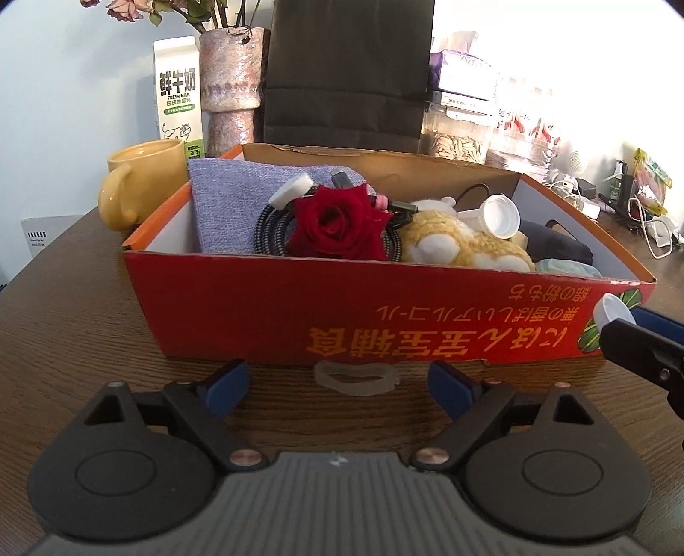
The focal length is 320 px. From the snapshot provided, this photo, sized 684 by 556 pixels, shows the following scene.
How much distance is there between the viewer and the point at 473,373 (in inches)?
6.63

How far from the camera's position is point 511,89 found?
469mm

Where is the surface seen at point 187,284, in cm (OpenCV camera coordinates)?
(-6.5, 0.0, 12.7)

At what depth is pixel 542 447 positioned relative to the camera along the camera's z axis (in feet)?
0.176

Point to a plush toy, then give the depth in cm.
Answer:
[462, 248], 18.5 cm

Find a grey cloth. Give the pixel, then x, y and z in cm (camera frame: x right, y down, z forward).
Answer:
[231,201], at (-7.1, -5.5, 19.6)

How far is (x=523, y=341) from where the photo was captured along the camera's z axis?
15.9 centimetres

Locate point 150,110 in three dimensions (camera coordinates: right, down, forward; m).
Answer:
(-0.413, -0.381, 0.529)

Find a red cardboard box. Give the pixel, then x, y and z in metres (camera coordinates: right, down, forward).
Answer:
[342,308], at (0.001, 0.010, 0.137)

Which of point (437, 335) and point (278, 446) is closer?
point (278, 446)

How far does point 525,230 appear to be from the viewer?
0.211 m

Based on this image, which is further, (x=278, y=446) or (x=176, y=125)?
(x=176, y=125)

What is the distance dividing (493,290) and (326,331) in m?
0.079

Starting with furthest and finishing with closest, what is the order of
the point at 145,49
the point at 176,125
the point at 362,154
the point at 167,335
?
1. the point at 145,49
2. the point at 176,125
3. the point at 362,154
4. the point at 167,335

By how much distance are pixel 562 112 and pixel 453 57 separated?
0.344m

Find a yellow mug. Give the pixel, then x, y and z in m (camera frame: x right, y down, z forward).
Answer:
(137, 184), at (-0.206, -0.103, 0.266)

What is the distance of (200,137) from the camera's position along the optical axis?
1.452ft

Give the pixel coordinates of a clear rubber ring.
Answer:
(353,379)

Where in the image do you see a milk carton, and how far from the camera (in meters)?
(178, 94), 0.378 meters

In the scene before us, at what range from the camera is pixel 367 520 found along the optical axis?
4.2 centimetres

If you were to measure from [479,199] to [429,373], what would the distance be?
27.4 cm

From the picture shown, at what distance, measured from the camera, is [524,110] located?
0.479 m

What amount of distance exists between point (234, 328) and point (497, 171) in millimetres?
326
